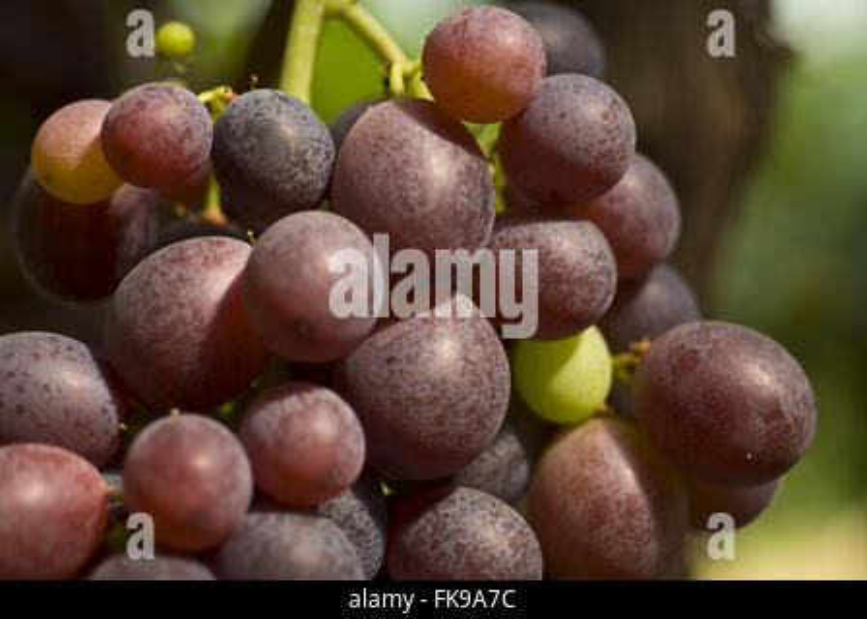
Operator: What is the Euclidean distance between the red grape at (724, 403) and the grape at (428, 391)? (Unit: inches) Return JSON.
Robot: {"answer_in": 1.5}
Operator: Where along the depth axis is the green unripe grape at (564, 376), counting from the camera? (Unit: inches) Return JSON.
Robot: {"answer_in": 6.7}
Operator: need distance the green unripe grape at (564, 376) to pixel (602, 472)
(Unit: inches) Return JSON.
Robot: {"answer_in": 0.5}
